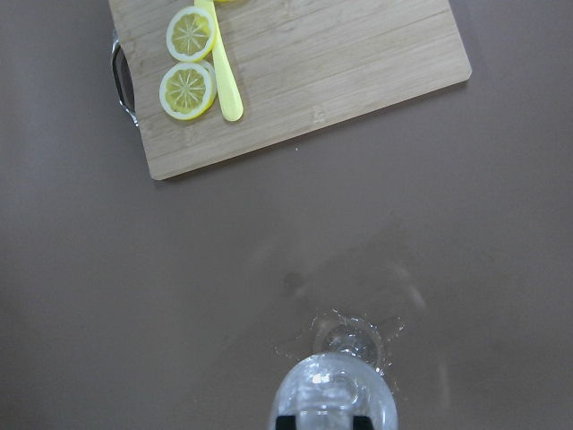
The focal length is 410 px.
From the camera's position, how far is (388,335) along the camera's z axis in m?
0.39

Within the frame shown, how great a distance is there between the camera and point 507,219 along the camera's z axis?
37.7 cm

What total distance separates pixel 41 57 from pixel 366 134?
15.63 inches

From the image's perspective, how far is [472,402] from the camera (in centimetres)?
37.5

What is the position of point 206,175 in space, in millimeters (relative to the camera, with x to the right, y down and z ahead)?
(-87, -41, 441)

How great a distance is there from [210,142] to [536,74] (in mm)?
315

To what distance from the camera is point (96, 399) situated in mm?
454

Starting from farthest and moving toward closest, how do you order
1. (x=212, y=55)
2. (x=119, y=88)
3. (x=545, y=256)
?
1. (x=119, y=88)
2. (x=212, y=55)
3. (x=545, y=256)

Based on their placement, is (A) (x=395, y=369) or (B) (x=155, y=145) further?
(B) (x=155, y=145)

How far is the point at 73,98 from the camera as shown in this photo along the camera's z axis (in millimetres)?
481

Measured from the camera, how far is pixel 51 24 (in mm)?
493

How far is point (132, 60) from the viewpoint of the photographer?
448 millimetres

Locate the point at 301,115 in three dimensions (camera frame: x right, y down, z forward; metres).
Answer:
(0.013, -0.097, 0.407)

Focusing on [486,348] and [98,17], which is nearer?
[486,348]

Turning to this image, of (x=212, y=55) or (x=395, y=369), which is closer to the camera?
(x=395, y=369)

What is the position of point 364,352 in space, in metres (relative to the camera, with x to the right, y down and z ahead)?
(0.074, 0.133, 0.396)

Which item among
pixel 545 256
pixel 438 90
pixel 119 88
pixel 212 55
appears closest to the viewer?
pixel 545 256

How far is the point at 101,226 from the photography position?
18.29 inches

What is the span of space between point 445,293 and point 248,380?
212mm

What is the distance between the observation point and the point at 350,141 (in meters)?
0.41

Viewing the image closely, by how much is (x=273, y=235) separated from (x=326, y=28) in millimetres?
211

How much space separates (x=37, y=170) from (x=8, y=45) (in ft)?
0.54

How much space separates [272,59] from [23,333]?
1.372ft
